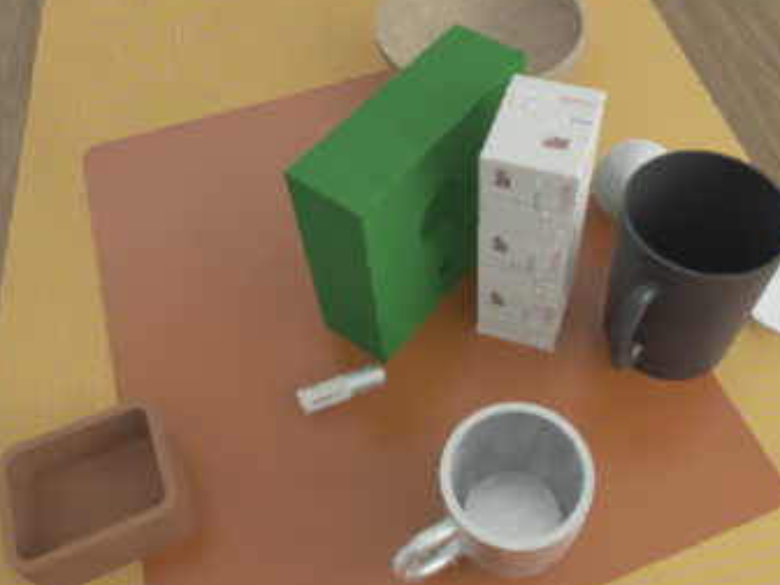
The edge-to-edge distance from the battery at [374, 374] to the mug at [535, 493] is 0.074 m.
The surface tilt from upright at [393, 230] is 0 deg.
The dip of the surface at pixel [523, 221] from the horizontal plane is 90 deg.
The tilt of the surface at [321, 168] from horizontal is 0 deg.
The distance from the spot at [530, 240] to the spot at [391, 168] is 0.081 m.
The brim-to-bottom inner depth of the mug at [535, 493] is 0.061 m.
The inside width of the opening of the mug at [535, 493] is 0.063 m.
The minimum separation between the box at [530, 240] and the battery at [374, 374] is 0.064 m.
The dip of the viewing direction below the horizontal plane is 55 deg.
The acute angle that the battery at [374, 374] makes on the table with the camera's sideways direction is 20 deg.
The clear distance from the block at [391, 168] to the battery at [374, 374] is 0.004 m.
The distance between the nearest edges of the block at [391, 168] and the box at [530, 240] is 0.013 m.
